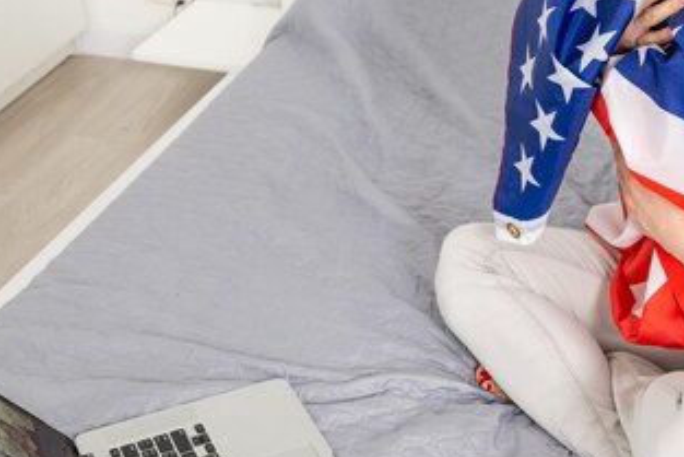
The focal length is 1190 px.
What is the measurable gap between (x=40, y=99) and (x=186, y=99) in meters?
0.36

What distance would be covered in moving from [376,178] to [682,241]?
0.63m

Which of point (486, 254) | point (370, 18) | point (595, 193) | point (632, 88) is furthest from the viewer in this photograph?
point (370, 18)

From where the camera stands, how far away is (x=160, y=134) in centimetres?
276

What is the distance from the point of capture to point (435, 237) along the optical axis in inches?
64.6

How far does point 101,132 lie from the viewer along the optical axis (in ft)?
9.15

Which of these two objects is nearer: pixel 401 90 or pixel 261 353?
pixel 261 353

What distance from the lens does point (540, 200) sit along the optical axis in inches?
53.5

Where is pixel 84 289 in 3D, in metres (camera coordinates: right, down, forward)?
(-0.33, 0.08, 1.53)

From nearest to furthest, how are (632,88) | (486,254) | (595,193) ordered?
(632,88) < (486,254) < (595,193)

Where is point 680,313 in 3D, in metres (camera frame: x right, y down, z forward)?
(0.37, 0.09, 1.28)

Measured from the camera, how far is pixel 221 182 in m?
1.74

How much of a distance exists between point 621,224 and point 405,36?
0.69m

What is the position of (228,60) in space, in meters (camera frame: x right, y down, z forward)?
(-0.24, -0.36, 2.59)

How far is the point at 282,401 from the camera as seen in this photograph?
134 cm

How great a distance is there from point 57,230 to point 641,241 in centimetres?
142

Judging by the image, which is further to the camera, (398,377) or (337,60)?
(337,60)

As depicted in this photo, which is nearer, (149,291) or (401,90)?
(149,291)

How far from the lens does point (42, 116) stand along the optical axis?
9.37ft

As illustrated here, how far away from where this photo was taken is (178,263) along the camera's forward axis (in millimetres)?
1576

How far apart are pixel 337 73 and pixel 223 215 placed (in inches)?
17.7

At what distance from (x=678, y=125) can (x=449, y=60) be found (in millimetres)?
830

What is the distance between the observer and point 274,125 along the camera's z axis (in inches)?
73.6
